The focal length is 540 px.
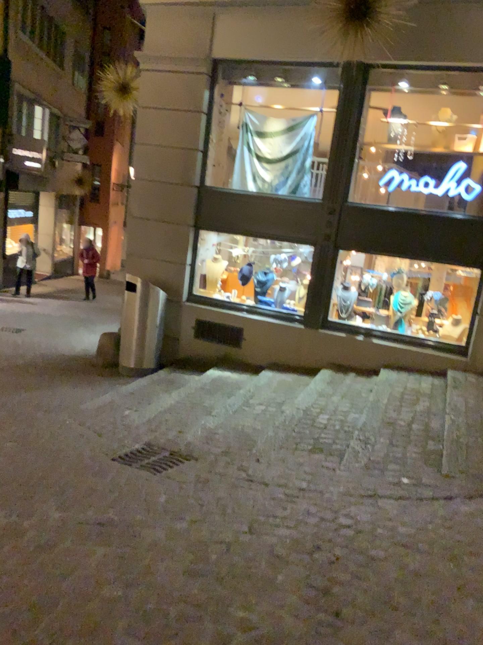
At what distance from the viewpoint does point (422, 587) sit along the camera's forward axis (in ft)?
7.22

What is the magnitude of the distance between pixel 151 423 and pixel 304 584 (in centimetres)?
235

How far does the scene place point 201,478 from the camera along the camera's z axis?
3.29 m

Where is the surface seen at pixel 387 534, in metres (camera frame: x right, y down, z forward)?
(0.73, 1.08, 2.64)

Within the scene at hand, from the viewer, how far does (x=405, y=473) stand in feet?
11.0

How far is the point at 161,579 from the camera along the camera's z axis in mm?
2180

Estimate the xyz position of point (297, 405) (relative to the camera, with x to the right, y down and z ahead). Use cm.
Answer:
(49, 79, 468)

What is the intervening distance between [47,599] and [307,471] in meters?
1.83

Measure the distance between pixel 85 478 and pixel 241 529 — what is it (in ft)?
3.58

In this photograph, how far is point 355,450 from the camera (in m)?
3.73

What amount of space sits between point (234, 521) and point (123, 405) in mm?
2286

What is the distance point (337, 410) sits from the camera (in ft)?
14.8

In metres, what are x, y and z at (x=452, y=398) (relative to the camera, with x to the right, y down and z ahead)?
(1.86, 0.73, 4.70)

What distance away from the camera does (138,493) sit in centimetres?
302

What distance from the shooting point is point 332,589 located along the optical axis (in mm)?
2170

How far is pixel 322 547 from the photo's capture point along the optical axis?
8.24 ft

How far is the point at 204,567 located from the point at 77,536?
635mm
